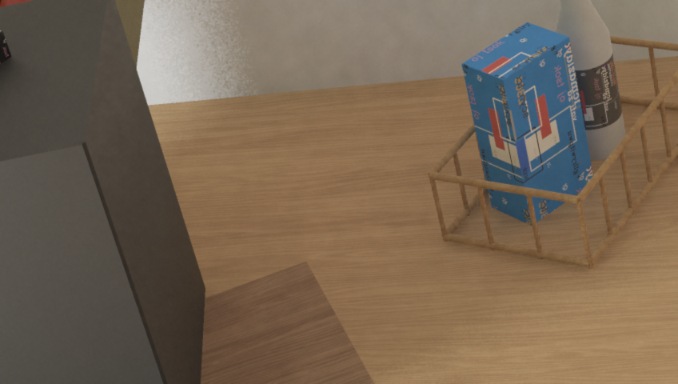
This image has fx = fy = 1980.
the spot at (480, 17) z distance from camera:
8 feet
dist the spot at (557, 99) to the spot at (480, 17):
1 foot
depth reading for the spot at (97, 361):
6 feet
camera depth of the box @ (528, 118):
7 feet
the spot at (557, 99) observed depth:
7 feet
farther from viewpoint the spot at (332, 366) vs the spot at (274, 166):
the spot at (274, 166)
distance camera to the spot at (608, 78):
7 feet
